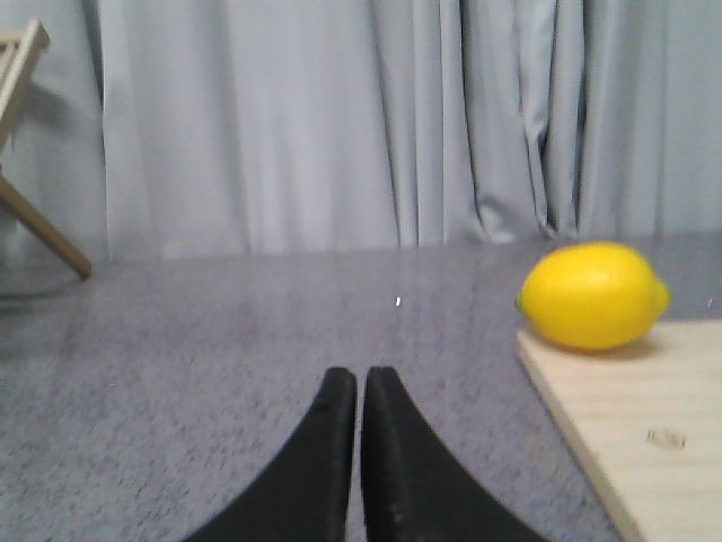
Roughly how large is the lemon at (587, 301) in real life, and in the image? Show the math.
True size ≈ 7.8 cm
Edges: (544, 336), (643, 257)
Apparent size = √((643 − 544)² + (336 − 257)²) = 127 px
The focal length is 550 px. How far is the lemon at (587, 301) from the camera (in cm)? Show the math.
Distance from the camera = focal length × true size / apparent size = 550 × 7.8 / 127 = 33.8 cm
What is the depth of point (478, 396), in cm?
35.2
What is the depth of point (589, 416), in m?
0.296
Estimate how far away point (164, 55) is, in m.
0.642
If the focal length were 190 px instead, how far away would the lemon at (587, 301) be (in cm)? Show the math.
Distance from the camera = focal length × true size / apparent size = 190 × 7.8 / 127 = 11.7 cm
